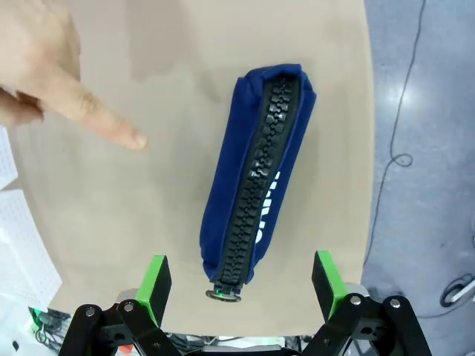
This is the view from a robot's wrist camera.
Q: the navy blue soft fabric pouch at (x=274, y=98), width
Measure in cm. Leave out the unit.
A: 7.5
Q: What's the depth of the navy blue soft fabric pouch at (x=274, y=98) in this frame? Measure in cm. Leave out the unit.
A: 18.1
